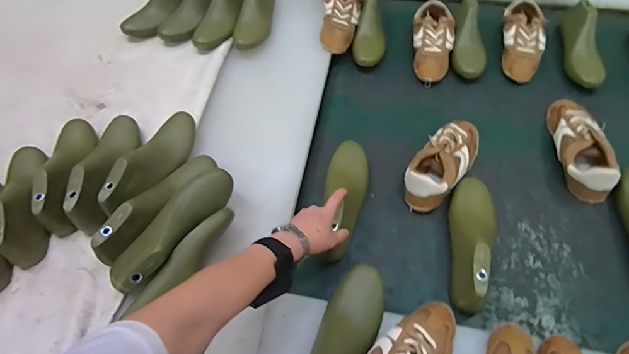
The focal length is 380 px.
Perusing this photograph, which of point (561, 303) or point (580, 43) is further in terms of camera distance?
point (580, 43)

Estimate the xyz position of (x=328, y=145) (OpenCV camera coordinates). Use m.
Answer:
(0.030, -0.067, 0.799)

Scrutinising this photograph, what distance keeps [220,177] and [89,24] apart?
0.915 m

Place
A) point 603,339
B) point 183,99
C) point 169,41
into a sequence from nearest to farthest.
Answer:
point 603,339 < point 183,99 < point 169,41

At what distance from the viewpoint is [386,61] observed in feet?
3.063

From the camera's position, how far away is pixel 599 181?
670 mm

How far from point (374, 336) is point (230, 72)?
2.065ft

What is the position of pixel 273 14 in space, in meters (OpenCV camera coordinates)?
(-0.103, -0.413, 0.961)

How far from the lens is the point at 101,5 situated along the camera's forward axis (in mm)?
1217

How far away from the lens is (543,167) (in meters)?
0.763

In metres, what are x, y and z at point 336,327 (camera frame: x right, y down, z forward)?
(0.031, 0.209, 0.525)

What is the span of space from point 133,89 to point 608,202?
0.991 meters

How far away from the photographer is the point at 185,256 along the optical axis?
0.569 m

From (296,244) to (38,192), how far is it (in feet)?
1.469

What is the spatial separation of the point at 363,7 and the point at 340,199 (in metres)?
0.563

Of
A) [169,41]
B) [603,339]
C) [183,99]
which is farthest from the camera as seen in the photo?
[169,41]

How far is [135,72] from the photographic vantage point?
87.9 cm

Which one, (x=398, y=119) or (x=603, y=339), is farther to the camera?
(x=398, y=119)

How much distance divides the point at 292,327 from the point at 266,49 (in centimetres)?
65.1

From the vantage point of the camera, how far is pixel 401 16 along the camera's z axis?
39.66 inches

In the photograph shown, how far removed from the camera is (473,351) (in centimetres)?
56.5

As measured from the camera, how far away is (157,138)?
28.42 inches

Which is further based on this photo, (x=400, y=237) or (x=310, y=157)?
(x=310, y=157)
